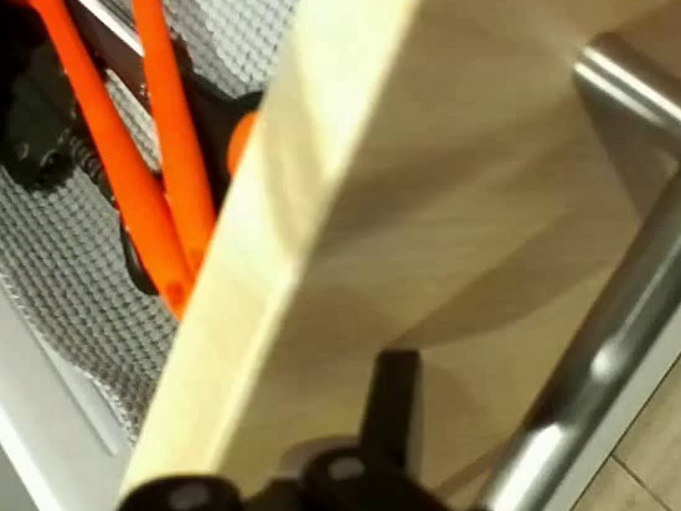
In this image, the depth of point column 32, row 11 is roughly 36.7 centimetres.
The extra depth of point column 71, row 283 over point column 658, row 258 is 22.2 centimetres.
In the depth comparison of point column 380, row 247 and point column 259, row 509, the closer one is point column 259, row 509.
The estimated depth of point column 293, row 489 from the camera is 11.6 centimetres.
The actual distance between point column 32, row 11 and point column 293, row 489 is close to 29.9 centimetres.
